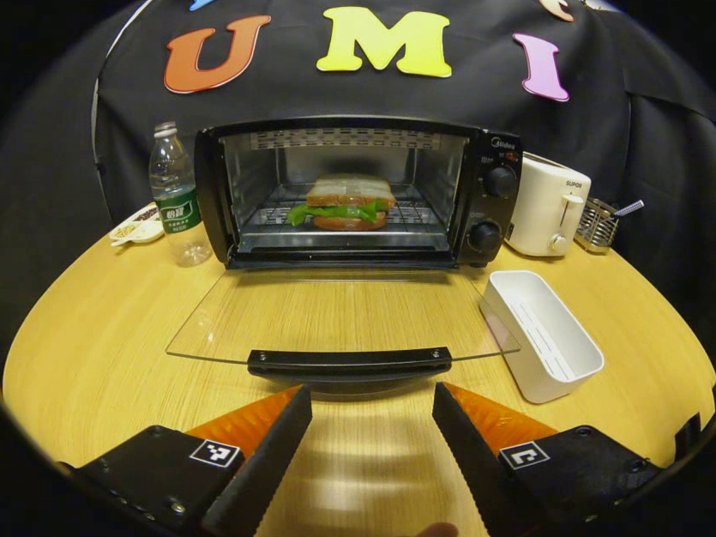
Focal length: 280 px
depth of the white toaster: 12 in
the surface at (244, 374) distance from lens: 9 in
